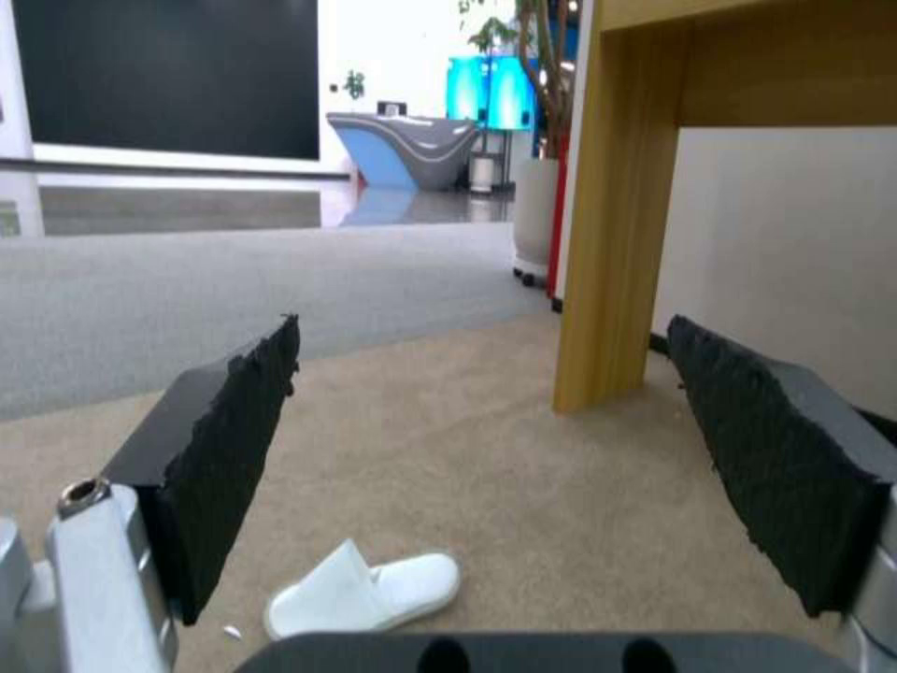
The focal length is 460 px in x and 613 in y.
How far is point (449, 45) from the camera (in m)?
7.210
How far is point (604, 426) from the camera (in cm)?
111.7
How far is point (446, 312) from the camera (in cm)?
184.4
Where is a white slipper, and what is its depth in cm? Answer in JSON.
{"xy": [344, 594], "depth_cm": 60.7}
